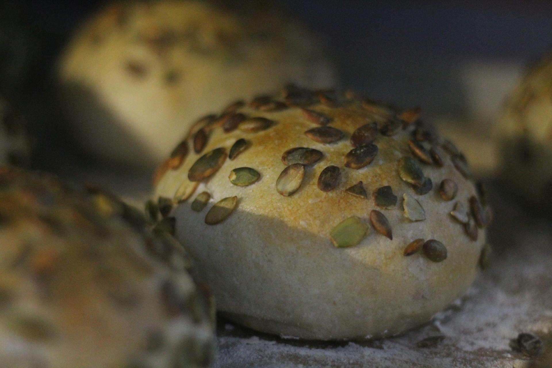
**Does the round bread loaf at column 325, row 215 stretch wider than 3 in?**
yes

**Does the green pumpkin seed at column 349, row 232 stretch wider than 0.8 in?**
no

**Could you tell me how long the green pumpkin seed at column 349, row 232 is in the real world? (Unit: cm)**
1.1 cm

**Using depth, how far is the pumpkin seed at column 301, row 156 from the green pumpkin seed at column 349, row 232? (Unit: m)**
0.028 m

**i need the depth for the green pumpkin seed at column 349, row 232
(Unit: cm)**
25.3 cm

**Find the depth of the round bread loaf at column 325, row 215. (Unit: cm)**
25.5 cm

